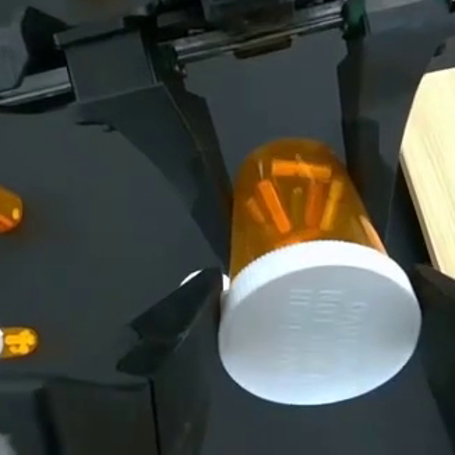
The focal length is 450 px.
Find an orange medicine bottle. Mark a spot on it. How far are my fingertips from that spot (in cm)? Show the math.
Where the fingertips would meet: pixel (313, 283), depth ~ 10.9 cm
Orange medicine bottle: pixel (318, 331), depth ~ 9.5 cm
Forward = object depth - fingertip depth = 9.5 - 10.9 = -1.4 cm
Right of the fingertips ~ 0.0 cm
Down from the fingertips ~ 0.8 cm
Distance = sqrt(forward**2 + right**2 + down**2) = sqrt((-1.4)**2 + 0.0**2 + 0.8**2) = 1.6 cm
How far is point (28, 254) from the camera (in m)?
0.399
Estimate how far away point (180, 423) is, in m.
0.071
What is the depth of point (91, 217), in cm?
40.7
